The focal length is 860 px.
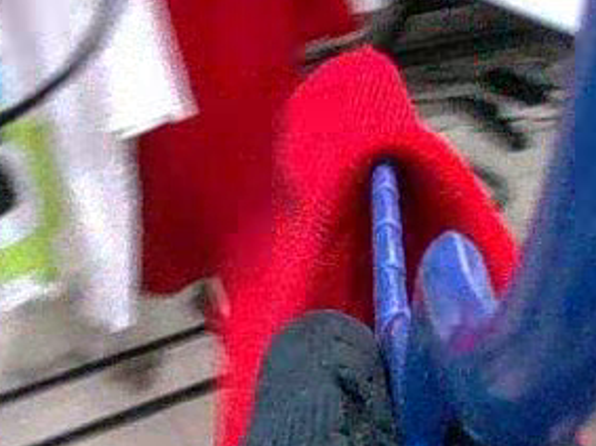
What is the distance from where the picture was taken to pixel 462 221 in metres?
0.12

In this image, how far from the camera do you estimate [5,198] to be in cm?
113.9

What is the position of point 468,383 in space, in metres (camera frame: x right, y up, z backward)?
(0.012, -0.011, -0.056)

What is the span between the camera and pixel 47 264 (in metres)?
1.22

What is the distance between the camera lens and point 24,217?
1163 millimetres

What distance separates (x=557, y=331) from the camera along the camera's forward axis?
52 millimetres

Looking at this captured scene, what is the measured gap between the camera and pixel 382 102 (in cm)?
12.5

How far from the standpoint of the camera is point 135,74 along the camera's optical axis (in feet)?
3.43

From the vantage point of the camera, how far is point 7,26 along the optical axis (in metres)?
1.11

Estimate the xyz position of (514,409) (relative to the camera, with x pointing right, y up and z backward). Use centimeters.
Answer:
(1.5, -1.3, -5.5)

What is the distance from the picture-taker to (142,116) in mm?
1046

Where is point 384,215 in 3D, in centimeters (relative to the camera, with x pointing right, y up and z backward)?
(1.1, 0.1, -10.5)
